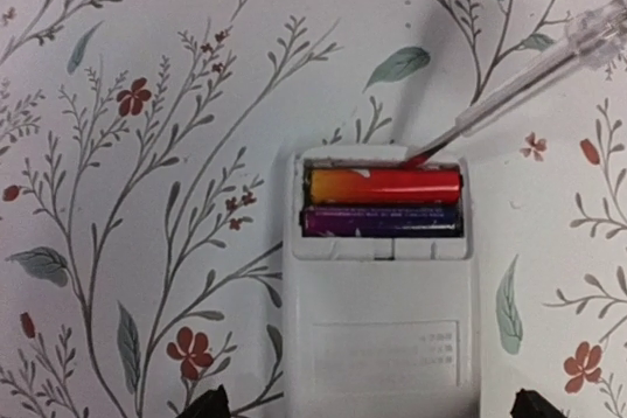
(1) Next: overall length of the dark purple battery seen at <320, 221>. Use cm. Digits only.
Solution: 4.4
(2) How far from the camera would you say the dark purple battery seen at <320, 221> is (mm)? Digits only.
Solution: 105
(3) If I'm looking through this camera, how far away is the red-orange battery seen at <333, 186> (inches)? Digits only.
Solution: 4.2
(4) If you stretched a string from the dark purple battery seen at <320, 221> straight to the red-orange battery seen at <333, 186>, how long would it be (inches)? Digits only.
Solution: 0.4
